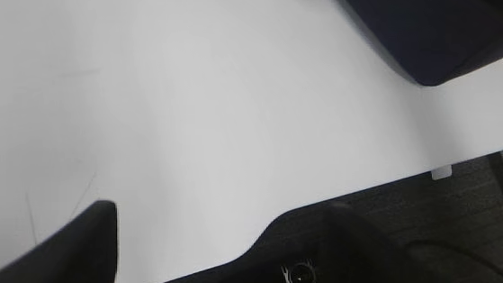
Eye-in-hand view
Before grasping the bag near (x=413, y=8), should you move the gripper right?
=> Yep.
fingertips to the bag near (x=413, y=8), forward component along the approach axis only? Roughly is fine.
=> ~28 cm.
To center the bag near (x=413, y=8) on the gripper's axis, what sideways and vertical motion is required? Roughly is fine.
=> 16 cm to the right; 4 cm up.
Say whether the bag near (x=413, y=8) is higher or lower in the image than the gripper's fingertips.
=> Higher.
